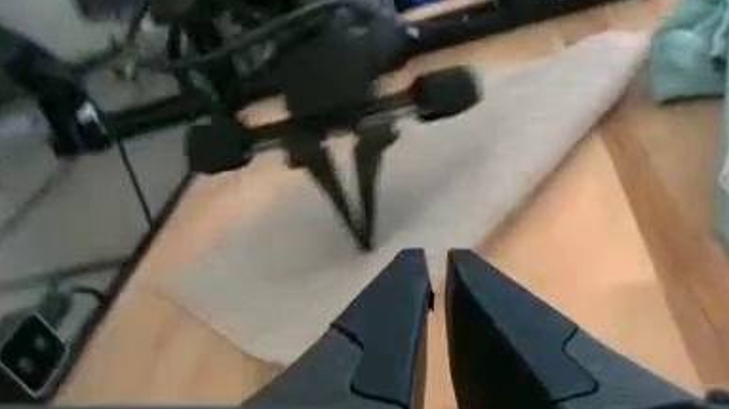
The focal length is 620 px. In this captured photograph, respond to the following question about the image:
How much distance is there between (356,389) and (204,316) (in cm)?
39.7

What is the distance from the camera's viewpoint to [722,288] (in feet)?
0.986

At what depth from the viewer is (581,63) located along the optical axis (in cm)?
50.8

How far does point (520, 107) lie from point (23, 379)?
15.94 inches

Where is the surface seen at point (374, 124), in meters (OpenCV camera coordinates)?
(0.006, -0.049, 0.379)

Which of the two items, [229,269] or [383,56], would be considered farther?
[229,269]

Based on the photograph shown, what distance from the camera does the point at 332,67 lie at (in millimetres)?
353

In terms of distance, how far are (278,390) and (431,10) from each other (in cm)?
72.5

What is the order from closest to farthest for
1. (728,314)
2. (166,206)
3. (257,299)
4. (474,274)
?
(474,274) < (728,314) < (257,299) < (166,206)

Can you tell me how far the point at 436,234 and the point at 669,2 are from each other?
36.3cm

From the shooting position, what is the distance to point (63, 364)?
43.3cm

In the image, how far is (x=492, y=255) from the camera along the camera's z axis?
383 mm

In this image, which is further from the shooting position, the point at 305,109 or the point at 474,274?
the point at 305,109

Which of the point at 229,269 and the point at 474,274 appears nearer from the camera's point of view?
the point at 474,274

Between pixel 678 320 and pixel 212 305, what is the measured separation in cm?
30.3

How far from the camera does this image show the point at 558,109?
47.2 centimetres

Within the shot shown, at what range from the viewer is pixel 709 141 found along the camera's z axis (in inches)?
15.41

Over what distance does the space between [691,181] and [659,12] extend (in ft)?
0.889

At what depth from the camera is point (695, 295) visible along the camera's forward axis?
0.304 metres

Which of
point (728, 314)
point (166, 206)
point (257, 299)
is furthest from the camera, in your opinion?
point (166, 206)

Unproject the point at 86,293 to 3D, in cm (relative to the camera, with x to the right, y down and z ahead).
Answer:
(-21.5, 6.9, 49.1)

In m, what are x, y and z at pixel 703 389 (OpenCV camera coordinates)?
(0.148, 0.081, 0.264)

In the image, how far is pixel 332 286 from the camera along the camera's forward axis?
0.417 metres
